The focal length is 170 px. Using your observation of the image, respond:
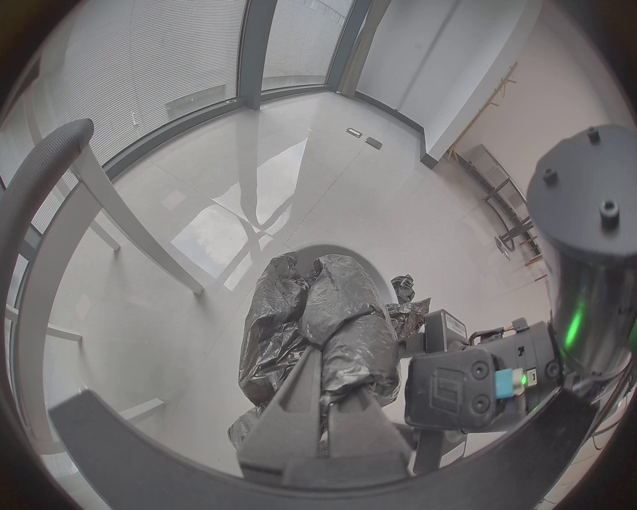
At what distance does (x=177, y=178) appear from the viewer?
0.561 m

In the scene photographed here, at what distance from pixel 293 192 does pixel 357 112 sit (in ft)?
4.969

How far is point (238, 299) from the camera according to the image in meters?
0.435

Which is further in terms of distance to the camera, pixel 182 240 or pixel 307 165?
pixel 307 165

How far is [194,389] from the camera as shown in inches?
11.58

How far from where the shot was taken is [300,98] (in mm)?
1270

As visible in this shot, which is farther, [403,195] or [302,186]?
[403,195]

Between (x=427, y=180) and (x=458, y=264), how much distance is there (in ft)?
2.234

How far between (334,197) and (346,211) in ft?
0.280

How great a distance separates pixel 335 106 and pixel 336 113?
258mm

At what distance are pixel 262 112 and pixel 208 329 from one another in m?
1.341

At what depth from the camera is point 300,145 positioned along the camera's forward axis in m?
0.838

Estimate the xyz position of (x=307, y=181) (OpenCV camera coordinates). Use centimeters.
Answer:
(-4.8, -32.5, 71.0)

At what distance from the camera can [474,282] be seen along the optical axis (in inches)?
29.22

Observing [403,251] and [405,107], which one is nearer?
[403,251]

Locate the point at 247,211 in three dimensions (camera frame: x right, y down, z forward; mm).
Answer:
(-247, -158, 571)

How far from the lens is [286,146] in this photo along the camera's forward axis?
80.6 centimetres

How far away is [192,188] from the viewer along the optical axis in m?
0.558

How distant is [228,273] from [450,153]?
2714 mm

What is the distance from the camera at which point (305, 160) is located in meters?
0.782

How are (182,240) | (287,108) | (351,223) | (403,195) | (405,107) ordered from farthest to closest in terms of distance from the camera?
(405,107), (287,108), (403,195), (351,223), (182,240)

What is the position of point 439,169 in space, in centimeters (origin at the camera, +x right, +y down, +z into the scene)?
(113.8, -81.1, 130.2)

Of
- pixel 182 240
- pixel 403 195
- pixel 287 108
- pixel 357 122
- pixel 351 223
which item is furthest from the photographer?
pixel 357 122
